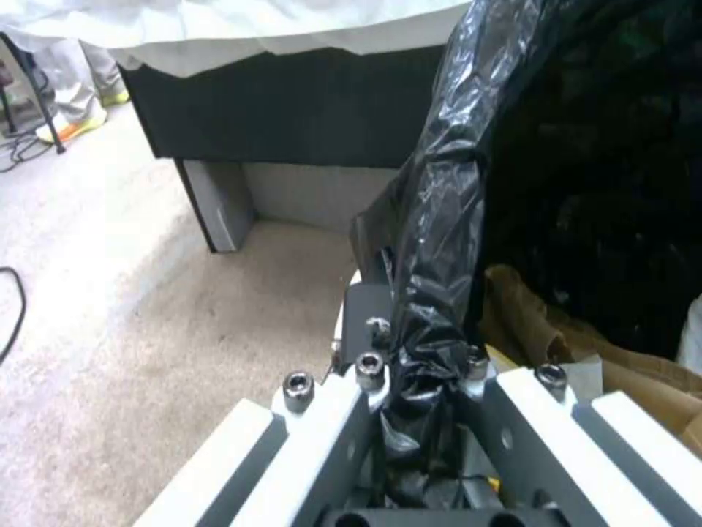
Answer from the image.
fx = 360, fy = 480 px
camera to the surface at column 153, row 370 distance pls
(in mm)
Looks like 593 millimeters.
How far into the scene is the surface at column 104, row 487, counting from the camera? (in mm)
Somewhere near 473 millimeters.
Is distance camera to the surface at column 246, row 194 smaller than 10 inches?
no
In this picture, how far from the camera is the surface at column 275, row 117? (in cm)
Approximately 50.7 centimeters.
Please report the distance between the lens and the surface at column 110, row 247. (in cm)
Somewhere near 88.9 centimeters.
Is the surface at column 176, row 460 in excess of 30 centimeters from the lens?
yes
